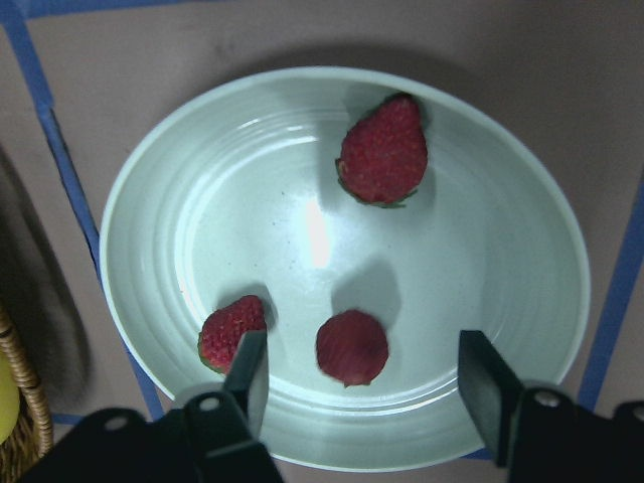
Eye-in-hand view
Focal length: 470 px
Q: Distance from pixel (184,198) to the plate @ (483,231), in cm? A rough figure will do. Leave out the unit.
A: 12
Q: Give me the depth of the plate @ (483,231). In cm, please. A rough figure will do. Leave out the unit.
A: 18
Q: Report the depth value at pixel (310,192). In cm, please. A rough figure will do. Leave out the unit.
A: 19
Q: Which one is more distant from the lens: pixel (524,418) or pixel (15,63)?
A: pixel (15,63)
